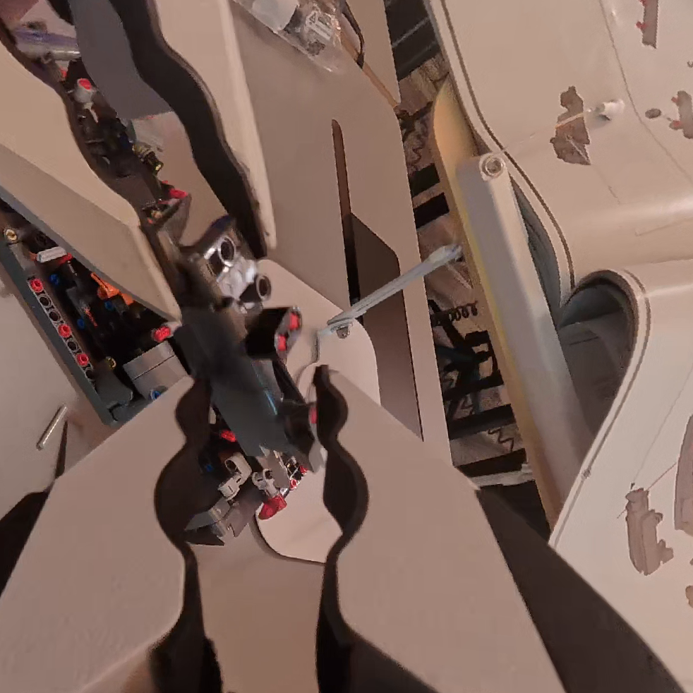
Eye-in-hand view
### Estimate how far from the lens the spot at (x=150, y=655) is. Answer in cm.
about 6.0 cm

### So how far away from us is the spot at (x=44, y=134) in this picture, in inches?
about 4.4 in

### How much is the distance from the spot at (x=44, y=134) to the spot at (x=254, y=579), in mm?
about 275 mm

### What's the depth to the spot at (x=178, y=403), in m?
about 0.111 m

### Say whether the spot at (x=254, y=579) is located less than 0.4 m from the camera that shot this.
yep

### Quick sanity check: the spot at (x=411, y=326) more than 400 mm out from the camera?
yep

